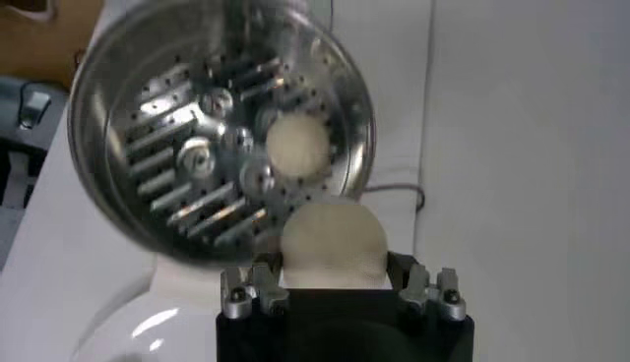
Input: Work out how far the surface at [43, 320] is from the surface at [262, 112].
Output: 402 mm
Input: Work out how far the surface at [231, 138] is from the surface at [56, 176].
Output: 291 mm
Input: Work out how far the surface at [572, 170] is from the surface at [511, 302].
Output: 339 mm
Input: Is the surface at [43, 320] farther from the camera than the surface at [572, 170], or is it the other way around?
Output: the surface at [572, 170]
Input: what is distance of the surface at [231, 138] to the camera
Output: 388 mm
